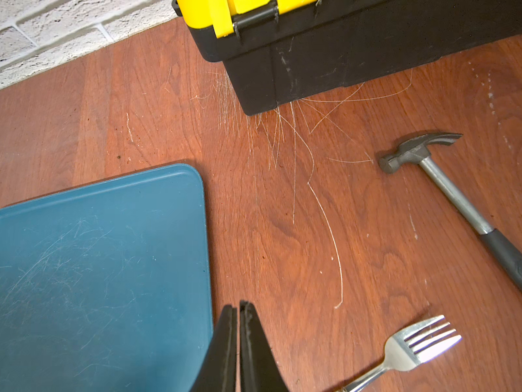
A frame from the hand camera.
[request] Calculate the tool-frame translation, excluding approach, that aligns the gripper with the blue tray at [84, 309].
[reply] 18.8 centimeters to the left, 14.6 centimeters down
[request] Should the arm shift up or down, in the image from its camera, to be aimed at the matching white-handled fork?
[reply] down
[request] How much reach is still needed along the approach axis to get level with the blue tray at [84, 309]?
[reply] 11.2 centimeters
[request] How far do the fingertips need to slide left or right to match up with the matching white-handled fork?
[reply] 13.8 centimeters to the right
